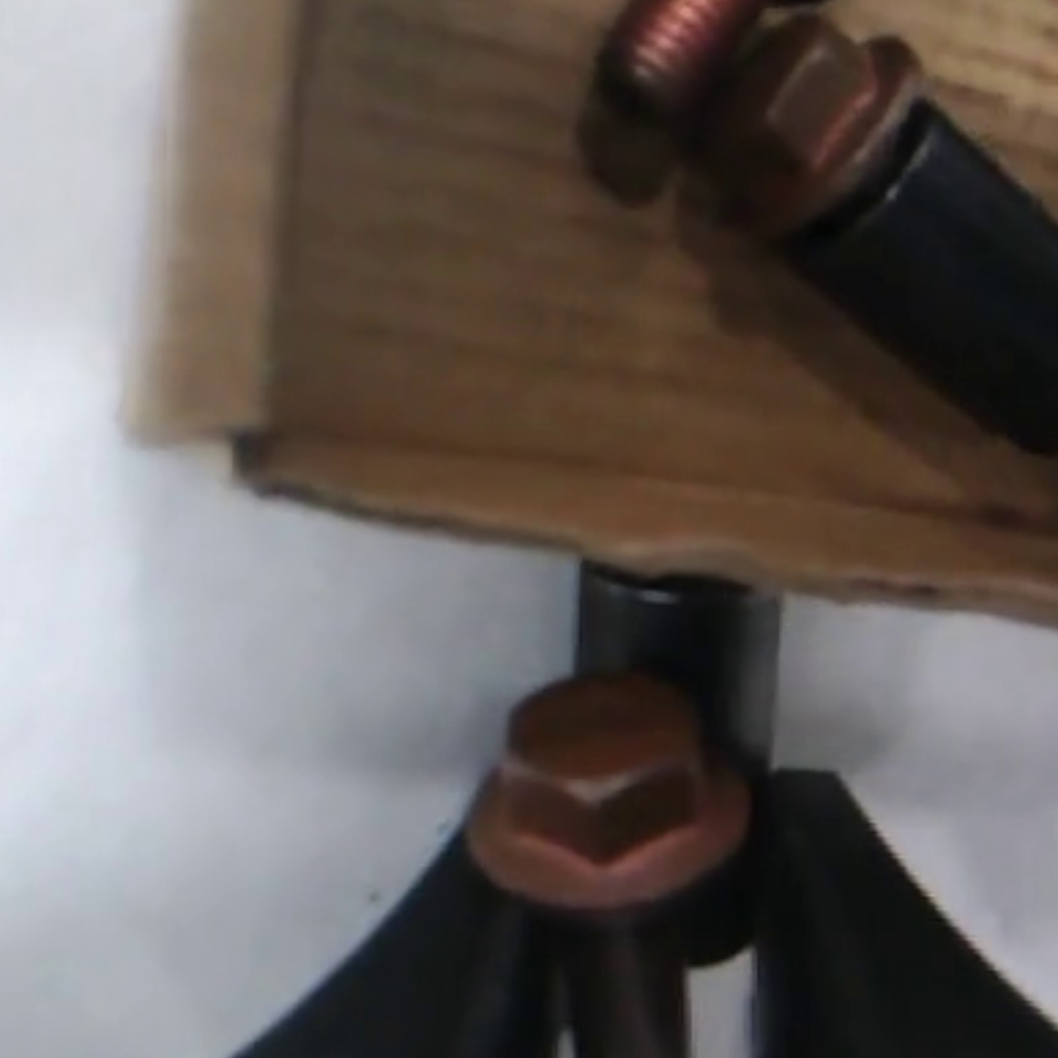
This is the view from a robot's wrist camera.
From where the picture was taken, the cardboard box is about 11.1 cm away.
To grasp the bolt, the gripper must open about 1.8 cm.
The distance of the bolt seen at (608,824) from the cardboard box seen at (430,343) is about 4.2 cm.
